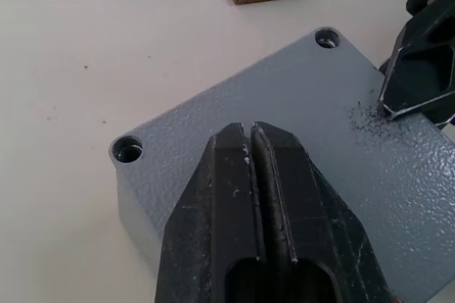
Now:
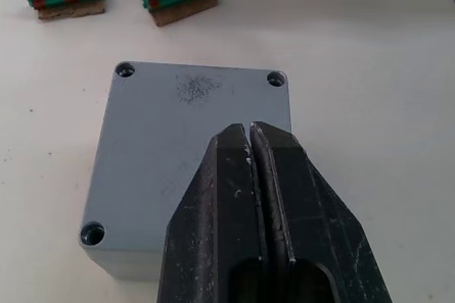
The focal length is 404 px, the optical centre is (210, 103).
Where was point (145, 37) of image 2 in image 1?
[221, 12]
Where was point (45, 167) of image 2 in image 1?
[96, 132]
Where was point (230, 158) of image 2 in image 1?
on the gripper
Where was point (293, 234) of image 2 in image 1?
on the gripper
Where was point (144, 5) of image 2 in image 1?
out of view
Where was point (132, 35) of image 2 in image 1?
[206, 7]
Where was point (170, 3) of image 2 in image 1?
out of view
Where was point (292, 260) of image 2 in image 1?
on the gripper
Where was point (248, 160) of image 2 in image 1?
on the gripper
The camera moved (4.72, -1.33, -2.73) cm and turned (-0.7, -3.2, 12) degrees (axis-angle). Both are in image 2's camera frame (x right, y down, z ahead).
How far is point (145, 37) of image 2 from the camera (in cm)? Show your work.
Match in image 1: (221, 12)
Lens distortion: small
Corrected for the turn = (221, 12) rotated by (0.7, 3.2, -12) degrees = (224, 4)
Shift in x = 224 - 145 = 79 px
Pixels from centre = 224 - 210 = 14 px
Depth = (focal length · move right - pixels from centre · move ahead) / shift = (404 · 4.72 - 14 · (-2.73)) / 79 = (1906.88 - (-38.22)) / 79 = 1945.1 / 79 = 24.6 cm
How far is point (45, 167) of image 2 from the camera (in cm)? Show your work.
Match in image 1: (96, 132)
Lens distortion: small
Corrected for the turn = (96, 132) rotated by (0.7, 3.2, -12) degrees = (128, 147)
Shift in x = 128 - 45 = 83 px
Pixels from centre = 128 - 210 = -82 px
Depth = (focal length · move right - pixels from centre · move ahead) / shift = (404 · 4.72 - (-82) · (-2.73)) / 83 = (1906.88 - 223.86) / 83 = 1683.02 / 83 = 20.3 cm
